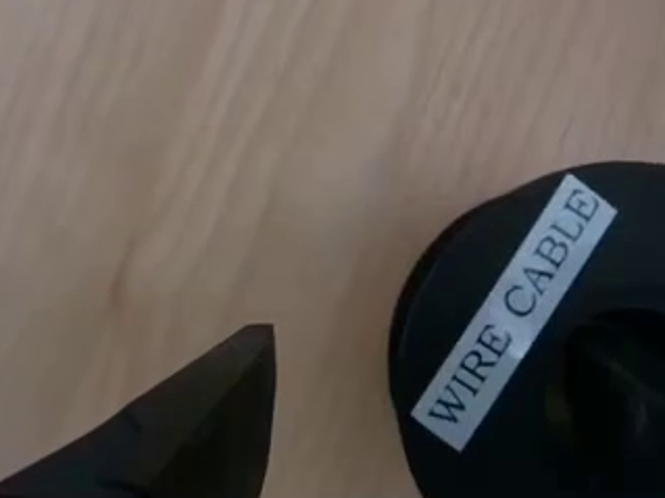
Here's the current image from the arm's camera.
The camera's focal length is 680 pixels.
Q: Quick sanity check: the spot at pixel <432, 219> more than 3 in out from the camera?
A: Yes
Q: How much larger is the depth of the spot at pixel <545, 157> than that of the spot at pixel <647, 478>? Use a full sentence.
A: Along the optical axis, the spot at pixel <545, 157> is offset behind the spot at pixel <647, 478> by 2.0 in.
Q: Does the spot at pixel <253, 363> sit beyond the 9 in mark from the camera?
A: No
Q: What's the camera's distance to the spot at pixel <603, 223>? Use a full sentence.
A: The camera sees the spot at pixel <603, 223> at a depth of 3.8 in.
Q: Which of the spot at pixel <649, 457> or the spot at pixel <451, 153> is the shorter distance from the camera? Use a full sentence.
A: Of the spot at pixel <649, 457> and the spot at pixel <451, 153>, the camera is closer to the spot at pixel <649, 457>.
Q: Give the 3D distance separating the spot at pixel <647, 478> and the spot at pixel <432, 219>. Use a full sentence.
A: The spot at pixel <432, 219> lies at a distance from the spot at pixel <647, 478> of about 2.5 in.
